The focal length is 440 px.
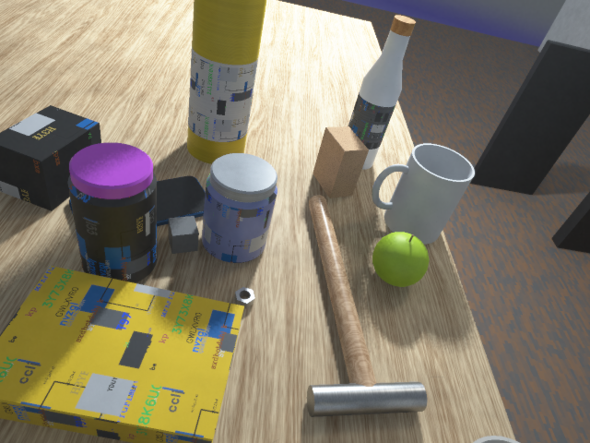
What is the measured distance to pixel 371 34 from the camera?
127.2 centimetres

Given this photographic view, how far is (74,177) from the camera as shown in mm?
379

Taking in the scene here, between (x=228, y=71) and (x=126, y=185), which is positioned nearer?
(x=126, y=185)

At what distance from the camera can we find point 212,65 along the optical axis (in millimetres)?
556

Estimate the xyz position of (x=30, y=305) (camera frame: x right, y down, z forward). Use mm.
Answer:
(-233, 75, 392)

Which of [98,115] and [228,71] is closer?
[228,71]

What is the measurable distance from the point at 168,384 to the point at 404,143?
622 millimetres

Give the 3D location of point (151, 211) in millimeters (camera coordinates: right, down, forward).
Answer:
(-138, -9, 425)

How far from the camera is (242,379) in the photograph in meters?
0.415

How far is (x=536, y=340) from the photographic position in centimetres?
158.4

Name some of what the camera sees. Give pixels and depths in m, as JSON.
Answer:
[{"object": "box", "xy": [339, 161], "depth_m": 0.611}, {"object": "book", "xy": [110, 361], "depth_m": 0.369}, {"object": "bottle", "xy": [381, 89], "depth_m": 0.635}]

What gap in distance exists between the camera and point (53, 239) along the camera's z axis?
1.616ft

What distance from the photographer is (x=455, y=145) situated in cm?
259.8

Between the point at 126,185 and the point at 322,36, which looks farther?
the point at 322,36

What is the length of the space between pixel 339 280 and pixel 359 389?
13.1 centimetres

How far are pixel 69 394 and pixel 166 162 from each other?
0.364m

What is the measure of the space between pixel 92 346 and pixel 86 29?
77.0 cm

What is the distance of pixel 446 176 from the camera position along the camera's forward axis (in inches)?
24.50
